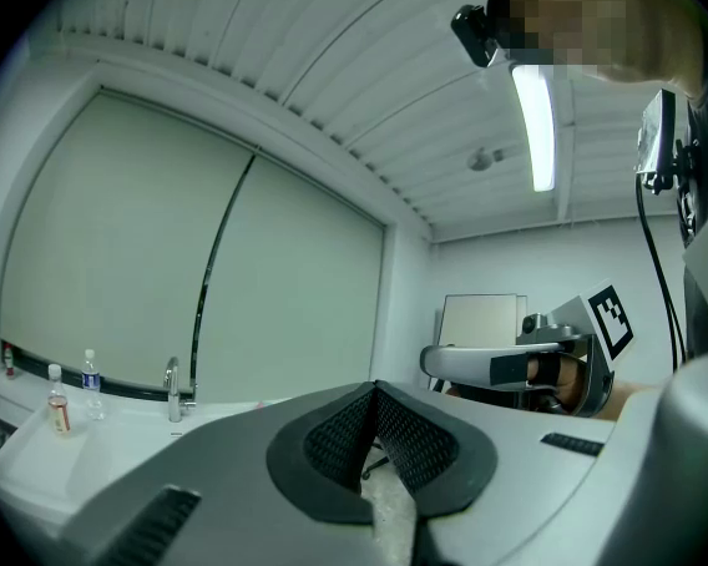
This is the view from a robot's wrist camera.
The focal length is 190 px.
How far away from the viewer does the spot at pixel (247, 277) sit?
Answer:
1.45 m
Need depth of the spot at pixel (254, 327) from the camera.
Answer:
1.46 m
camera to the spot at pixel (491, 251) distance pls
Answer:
2.36 m
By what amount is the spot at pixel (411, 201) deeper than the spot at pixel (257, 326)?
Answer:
1.00 m
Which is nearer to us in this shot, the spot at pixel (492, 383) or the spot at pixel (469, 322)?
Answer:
the spot at pixel (492, 383)
